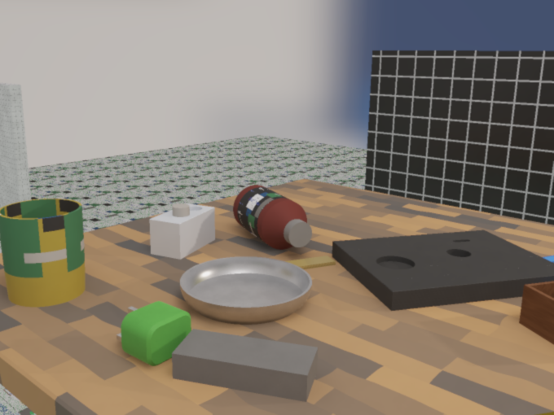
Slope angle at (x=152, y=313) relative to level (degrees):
0°
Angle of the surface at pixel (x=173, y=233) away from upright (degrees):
0°
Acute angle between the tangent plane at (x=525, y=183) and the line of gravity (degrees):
0°
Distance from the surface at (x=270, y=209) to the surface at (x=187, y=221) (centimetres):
10 centimeters
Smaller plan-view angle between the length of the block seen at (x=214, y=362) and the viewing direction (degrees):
76°
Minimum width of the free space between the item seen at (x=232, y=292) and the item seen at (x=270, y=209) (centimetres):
5 centimeters
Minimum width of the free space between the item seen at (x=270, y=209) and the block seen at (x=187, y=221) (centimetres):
3 centimeters
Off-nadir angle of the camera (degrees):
75°
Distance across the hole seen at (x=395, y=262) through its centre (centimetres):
4 centimeters
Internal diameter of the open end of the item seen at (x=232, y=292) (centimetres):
12 centimeters
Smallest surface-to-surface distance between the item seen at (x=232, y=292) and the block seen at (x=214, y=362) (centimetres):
4 centimeters
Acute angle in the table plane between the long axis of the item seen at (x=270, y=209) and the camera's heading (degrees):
26°
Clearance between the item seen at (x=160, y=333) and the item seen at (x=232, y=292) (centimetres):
4 centimeters
